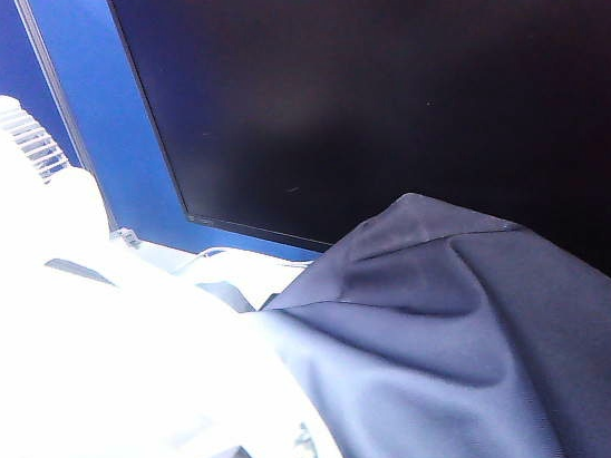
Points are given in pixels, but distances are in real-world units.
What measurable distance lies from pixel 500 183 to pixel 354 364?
14.5 cm

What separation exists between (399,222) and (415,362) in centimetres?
11.1

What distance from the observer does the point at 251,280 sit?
65.9 centimetres

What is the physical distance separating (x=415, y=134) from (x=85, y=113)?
0.62 metres

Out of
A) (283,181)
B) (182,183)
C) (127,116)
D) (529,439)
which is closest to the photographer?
(529,439)

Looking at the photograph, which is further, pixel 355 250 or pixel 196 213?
pixel 196 213

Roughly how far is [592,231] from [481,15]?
14.3 centimetres

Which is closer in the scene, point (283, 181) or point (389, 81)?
point (389, 81)

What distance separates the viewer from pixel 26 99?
75.3cm

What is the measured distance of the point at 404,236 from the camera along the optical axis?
328mm

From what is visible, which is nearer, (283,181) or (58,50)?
(283,181)

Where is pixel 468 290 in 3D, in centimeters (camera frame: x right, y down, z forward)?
(9.0, 3.4, 27.6)

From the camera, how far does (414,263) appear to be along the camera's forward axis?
305 mm

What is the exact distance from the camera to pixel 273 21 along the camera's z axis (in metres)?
0.33

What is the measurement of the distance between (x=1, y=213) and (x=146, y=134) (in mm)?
242

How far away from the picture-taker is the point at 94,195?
58.5cm

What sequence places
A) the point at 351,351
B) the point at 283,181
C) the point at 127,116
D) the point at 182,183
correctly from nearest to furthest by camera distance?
the point at 351,351 < the point at 283,181 < the point at 182,183 < the point at 127,116

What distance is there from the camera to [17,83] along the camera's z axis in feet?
2.42

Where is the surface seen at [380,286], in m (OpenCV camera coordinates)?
(0.046, 0.036, 0.308)

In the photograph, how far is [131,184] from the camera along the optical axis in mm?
818

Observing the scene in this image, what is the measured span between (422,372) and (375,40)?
192 millimetres

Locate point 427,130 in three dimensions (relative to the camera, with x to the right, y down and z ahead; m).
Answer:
(0.077, -0.062, 0.318)

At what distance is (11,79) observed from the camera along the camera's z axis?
73.0 centimetres
